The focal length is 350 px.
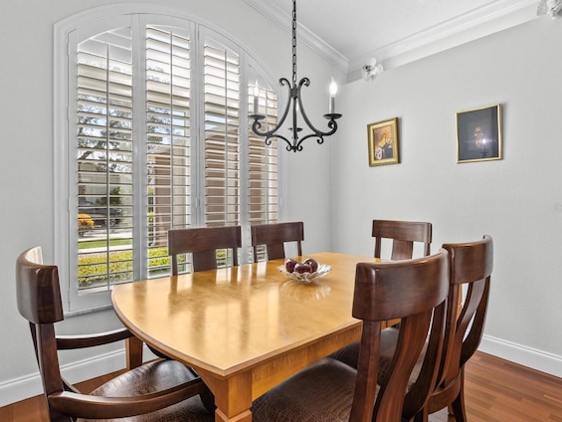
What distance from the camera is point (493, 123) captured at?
271 centimetres

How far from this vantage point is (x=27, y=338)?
2.10m

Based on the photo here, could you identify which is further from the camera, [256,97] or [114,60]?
[114,60]

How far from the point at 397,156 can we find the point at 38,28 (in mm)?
2969

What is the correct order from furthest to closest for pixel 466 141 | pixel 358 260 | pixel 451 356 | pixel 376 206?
pixel 376 206, pixel 466 141, pixel 358 260, pixel 451 356

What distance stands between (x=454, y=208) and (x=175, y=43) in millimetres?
2630

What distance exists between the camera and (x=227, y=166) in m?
2.96

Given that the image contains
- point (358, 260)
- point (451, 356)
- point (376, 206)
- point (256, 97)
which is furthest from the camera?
point (376, 206)

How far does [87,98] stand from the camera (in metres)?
2.25

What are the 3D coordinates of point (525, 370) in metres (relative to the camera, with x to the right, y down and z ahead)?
(1.73, 1.13, 2.50)

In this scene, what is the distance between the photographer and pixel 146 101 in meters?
2.50

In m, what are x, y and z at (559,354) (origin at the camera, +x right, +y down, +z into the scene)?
(1.91, 0.99, 2.44)

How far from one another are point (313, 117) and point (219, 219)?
5.30 ft

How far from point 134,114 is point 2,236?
1.12m

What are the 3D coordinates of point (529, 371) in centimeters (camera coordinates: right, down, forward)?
(175, 113, 249)

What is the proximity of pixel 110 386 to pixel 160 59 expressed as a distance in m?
2.20

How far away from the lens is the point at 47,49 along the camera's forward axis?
6.91 ft

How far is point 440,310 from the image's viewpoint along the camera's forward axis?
1126 millimetres

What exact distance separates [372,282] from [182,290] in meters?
1.06

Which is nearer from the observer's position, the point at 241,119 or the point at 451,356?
the point at 451,356

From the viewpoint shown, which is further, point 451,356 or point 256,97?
point 256,97

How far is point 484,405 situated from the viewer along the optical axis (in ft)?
6.78

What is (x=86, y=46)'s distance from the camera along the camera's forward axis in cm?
224
